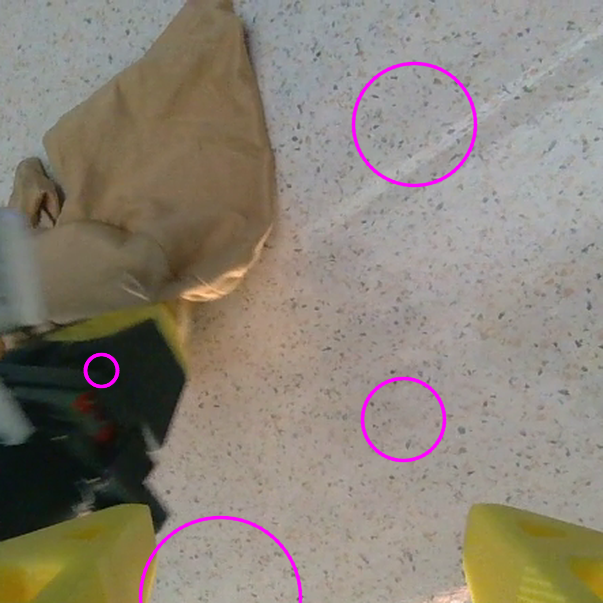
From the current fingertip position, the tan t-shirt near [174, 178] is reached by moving 8 cm left, 1 cm up and 25 cm forward.
